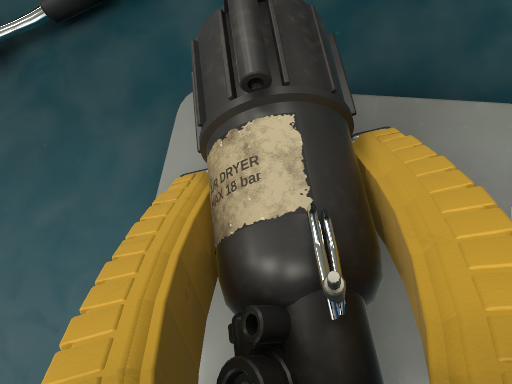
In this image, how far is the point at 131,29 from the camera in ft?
0.979

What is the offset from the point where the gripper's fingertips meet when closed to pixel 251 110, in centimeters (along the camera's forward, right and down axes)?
(-3.4, -1.5, -2.4)

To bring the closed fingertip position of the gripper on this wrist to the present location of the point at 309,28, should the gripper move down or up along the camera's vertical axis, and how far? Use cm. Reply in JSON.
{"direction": "up", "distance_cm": 5.8}

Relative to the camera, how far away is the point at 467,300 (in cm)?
7.1

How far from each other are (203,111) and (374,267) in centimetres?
8.0

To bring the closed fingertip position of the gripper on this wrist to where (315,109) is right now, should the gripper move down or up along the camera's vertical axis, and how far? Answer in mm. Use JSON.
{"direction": "up", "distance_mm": 25}

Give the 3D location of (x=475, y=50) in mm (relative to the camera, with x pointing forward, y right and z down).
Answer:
(238, 127, -82)

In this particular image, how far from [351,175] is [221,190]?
0.137 ft

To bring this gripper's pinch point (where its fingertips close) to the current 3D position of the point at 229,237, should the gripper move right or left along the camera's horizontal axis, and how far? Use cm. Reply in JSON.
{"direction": "left", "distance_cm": 2.1}

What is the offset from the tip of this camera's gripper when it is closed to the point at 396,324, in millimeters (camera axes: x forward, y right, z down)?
(24, 52, 64)

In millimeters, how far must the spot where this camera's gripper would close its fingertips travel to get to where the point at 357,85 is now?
112

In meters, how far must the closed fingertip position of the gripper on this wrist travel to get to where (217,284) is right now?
0.078

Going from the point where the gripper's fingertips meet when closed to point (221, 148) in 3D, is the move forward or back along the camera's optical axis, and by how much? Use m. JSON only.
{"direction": "back", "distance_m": 0.031}

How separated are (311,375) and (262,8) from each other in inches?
4.81

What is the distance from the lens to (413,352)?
18.7 centimetres

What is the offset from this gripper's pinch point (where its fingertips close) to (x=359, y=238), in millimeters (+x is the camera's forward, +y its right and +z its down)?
(-50, 16, 16)

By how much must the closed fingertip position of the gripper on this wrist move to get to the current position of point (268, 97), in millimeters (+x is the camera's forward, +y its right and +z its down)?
(-36, -9, -28)

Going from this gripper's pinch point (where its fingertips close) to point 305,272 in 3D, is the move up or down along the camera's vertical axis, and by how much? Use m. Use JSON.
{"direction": "down", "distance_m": 0.024}

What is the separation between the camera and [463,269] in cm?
7.8

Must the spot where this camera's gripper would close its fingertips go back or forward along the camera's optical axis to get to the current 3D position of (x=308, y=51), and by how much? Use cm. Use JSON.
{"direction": "back", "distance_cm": 2.4}
